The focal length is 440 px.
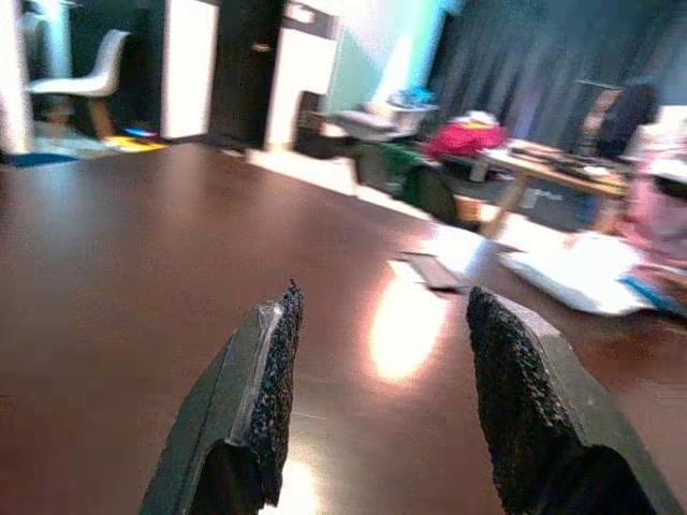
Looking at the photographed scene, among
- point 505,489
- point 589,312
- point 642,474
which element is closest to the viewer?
point 642,474

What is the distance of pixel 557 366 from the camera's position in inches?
3.01

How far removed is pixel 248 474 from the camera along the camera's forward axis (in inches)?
2.76

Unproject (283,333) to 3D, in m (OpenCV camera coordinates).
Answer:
(-0.013, 0.018, 0.093)

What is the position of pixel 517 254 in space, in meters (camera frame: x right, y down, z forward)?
(0.243, 0.007, 0.605)

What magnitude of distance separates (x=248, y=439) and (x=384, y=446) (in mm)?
231

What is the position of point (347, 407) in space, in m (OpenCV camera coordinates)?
(0.003, 0.108, 0.299)

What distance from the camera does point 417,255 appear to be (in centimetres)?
59.5

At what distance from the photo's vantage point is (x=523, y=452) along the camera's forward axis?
0.08m

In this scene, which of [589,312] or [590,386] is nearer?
[590,386]

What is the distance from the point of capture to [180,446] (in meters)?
0.07

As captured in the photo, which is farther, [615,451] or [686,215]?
[686,215]

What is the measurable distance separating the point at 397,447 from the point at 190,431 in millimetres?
234

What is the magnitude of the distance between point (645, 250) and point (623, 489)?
1.08 metres

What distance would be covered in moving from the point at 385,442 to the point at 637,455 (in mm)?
233

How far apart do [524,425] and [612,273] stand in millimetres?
579

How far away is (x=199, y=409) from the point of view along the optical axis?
0.236 ft

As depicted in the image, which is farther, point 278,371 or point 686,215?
point 686,215

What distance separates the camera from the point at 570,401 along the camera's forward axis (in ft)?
0.23

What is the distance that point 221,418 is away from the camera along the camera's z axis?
0.07 meters

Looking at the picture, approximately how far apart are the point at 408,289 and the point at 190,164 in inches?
20.71

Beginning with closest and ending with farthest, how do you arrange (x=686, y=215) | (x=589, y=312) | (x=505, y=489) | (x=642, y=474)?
(x=642, y=474) < (x=505, y=489) < (x=589, y=312) < (x=686, y=215)

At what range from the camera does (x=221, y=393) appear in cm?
7.4
